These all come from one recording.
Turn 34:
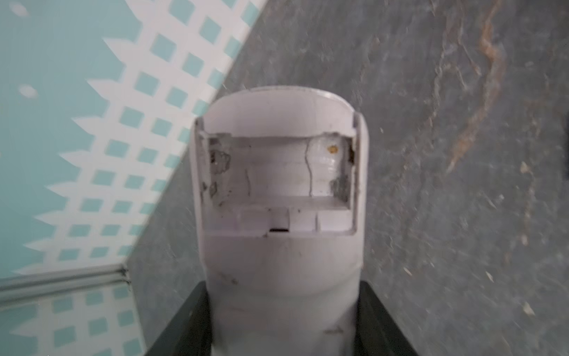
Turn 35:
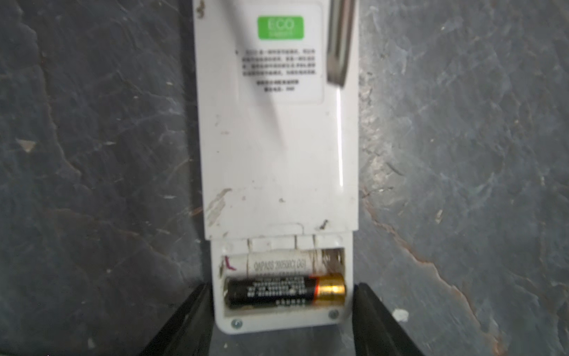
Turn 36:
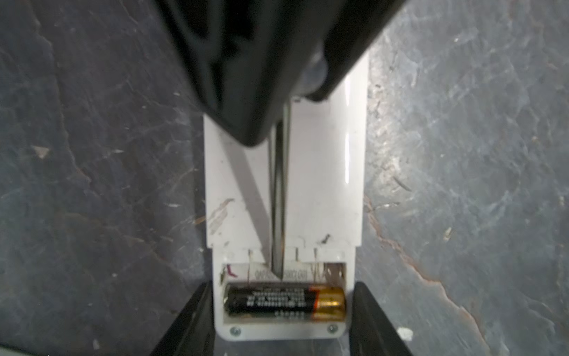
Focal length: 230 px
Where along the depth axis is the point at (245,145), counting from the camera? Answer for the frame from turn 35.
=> 8 cm
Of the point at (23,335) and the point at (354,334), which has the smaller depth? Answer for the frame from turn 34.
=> the point at (354,334)
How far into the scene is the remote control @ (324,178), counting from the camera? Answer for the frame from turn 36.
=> 8 cm
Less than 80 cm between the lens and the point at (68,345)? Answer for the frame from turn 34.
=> yes
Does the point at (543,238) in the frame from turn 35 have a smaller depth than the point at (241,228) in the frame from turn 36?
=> no
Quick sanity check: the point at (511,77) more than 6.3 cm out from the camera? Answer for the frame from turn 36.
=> yes
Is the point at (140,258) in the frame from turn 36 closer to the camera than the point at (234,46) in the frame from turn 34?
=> yes
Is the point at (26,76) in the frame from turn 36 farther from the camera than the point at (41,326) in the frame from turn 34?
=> no
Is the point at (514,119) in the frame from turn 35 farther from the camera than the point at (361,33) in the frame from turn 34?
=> no
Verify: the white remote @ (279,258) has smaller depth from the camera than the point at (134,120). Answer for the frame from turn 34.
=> yes
